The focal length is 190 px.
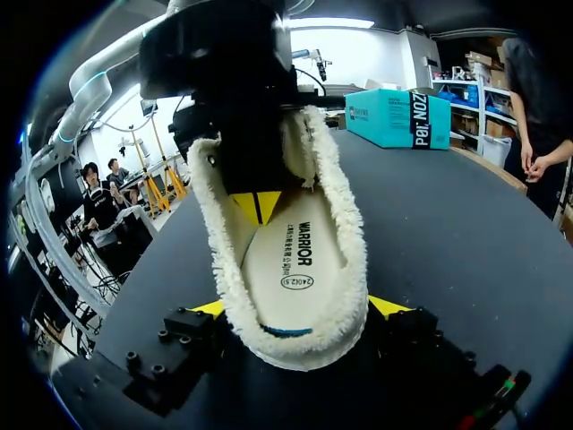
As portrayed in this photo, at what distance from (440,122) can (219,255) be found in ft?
1.766

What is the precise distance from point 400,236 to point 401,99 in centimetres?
35.8

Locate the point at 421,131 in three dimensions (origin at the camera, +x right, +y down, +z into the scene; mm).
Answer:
(297, -236, 340)

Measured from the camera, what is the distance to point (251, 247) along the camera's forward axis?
4.69 inches

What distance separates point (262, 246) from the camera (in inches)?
4.66

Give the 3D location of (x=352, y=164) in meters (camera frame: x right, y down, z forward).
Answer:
(0.095, -0.114, 0.311)

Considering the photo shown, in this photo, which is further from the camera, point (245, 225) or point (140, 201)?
point (140, 201)

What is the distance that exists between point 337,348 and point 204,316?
60 mm

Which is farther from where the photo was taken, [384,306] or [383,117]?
[383,117]

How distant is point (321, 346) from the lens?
58mm

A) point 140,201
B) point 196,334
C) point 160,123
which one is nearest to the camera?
point 196,334

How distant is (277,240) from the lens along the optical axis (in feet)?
0.398

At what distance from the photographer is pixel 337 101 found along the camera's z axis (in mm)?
103

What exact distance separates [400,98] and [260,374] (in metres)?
0.496

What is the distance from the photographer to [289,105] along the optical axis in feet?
0.329

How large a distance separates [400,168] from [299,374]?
0.315 metres

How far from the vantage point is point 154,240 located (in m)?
0.216

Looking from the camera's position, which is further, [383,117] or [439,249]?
[383,117]

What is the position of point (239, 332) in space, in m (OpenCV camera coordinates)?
(-0.024, 0.042, 0.064)

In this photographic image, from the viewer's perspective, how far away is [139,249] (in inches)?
35.03

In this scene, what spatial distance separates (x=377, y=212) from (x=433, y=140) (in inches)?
14.79

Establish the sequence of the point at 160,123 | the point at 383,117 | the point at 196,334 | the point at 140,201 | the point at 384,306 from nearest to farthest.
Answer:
the point at 196,334, the point at 384,306, the point at 383,117, the point at 160,123, the point at 140,201

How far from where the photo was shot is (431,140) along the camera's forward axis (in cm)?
35.1
